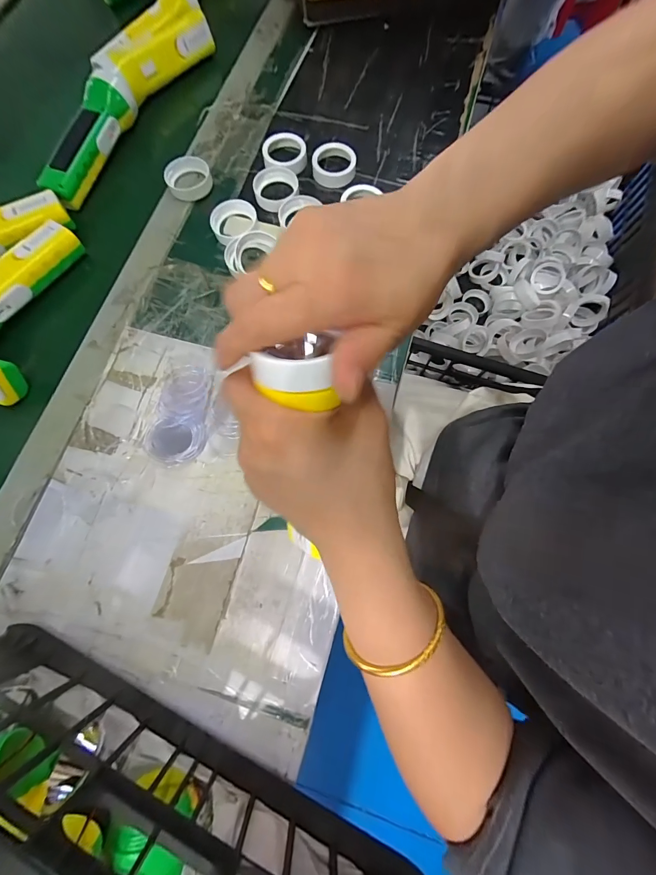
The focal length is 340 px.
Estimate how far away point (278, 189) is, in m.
0.400
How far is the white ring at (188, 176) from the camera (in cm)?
41.4
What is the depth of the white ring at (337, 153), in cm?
41.4
